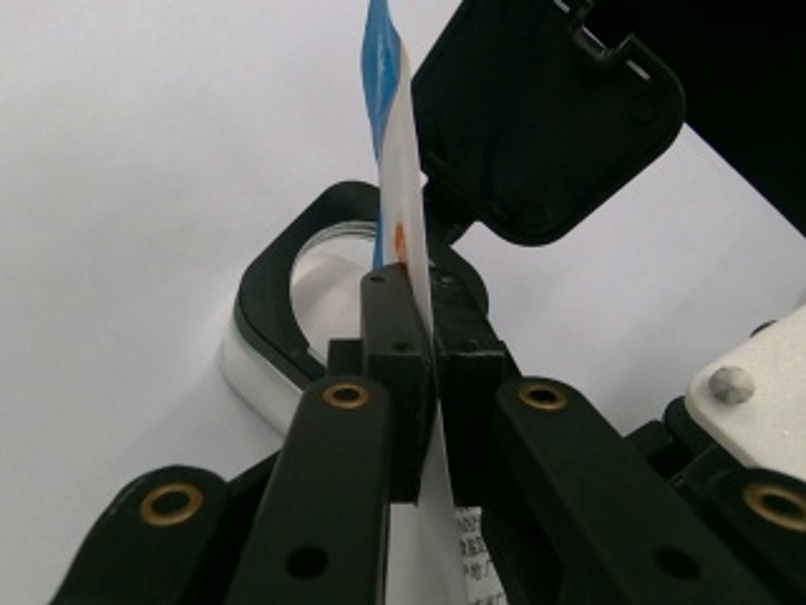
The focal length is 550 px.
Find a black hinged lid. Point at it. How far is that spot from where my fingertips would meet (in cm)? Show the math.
Where the fingertips would meet: pixel (404, 312), depth ≈ 11.2 cm
Black hinged lid: pixel (550, 112), depth ≈ 16.6 cm
Forward = object depth - fingertip depth = 16.6 - 11.2 = 5.4 cm
Right of the fingertips ≈ 4.9 cm
Down from the fingertips ≈ -6.0 cm
Straight-line distance = √(forward² + right² + down²) = √(5.4² + 4.9² + (-6.0)²) = 9.4 cm
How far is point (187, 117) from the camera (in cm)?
28.3
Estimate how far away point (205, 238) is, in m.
0.26
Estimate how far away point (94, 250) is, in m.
0.24
